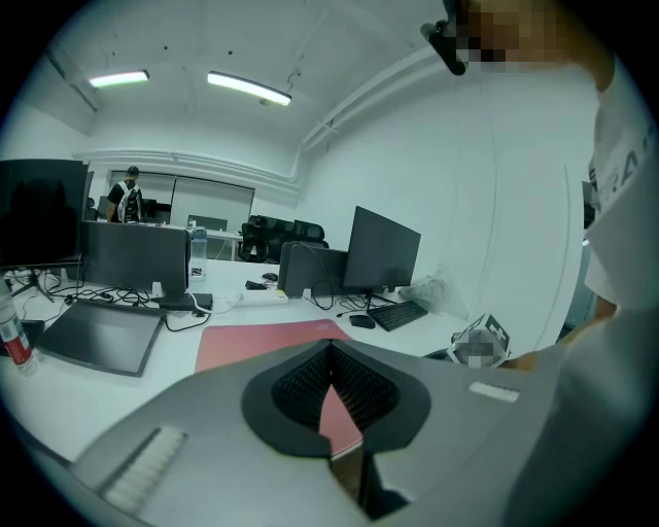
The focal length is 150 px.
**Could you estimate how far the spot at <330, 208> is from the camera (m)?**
I'd say 2.37 m.

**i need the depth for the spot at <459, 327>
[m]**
It's about 0.67 m away.

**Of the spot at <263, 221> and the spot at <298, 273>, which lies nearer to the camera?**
The spot at <298, 273> is nearer the lens.

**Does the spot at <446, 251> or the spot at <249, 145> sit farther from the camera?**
The spot at <249, 145>, I'd say.

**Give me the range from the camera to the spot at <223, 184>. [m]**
The depth is 2.74 m.

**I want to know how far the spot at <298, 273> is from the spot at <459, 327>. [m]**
Roughly 0.91 m.

